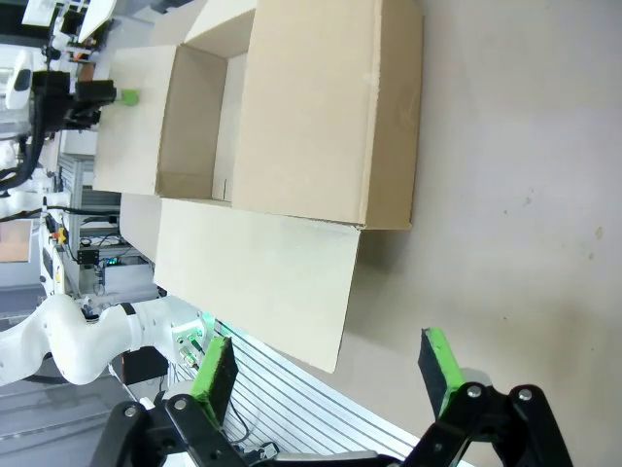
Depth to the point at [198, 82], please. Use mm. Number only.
497

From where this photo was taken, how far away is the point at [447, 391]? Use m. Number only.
0.100

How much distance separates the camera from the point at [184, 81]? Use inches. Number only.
18.8

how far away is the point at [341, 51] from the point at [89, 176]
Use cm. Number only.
207.3

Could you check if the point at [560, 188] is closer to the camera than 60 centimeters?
yep

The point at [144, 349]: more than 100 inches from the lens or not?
nope

